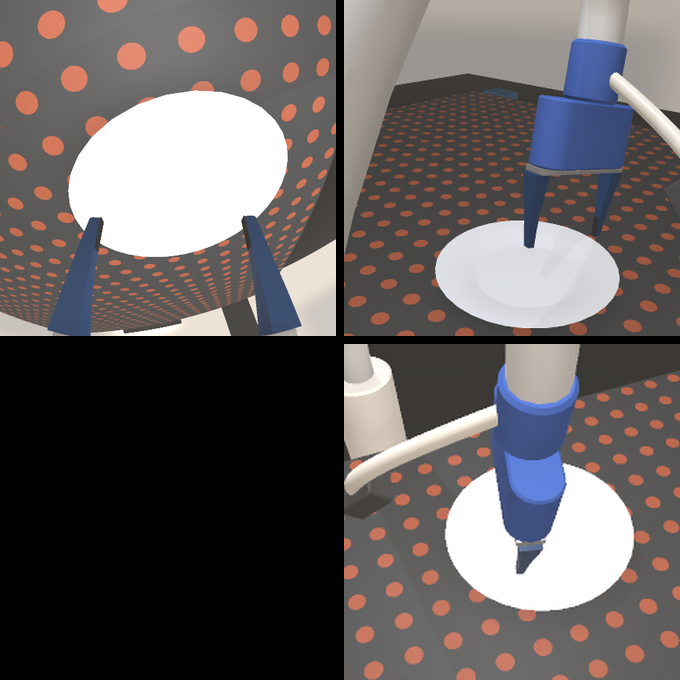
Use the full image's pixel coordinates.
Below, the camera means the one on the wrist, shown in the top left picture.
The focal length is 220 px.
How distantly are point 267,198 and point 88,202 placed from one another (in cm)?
17.3

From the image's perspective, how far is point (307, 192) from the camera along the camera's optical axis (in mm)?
250

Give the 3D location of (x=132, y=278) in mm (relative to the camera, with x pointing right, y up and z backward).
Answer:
(-59, -176, -309)

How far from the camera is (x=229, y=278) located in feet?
1.354

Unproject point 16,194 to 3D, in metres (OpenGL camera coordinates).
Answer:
(-0.137, -0.023, -0.160)

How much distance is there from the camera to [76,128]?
13.6 cm

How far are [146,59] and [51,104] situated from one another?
0.066m

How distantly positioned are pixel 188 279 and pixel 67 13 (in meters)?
0.403

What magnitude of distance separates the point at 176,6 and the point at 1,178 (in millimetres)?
183

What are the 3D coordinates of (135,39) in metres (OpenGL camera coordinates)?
(-0.019, 0.073, -0.107)

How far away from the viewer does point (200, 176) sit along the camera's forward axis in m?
0.181

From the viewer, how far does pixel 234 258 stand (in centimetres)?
33.4

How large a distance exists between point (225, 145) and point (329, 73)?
0.386 ft

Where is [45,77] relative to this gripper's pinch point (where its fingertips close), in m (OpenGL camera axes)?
(-0.078, 0.087, 0.021)

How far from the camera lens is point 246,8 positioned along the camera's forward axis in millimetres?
101

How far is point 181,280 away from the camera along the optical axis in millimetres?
352

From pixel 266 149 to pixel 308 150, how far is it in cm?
7.4

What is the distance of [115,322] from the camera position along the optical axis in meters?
0.542

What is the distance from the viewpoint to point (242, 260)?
0.351 m
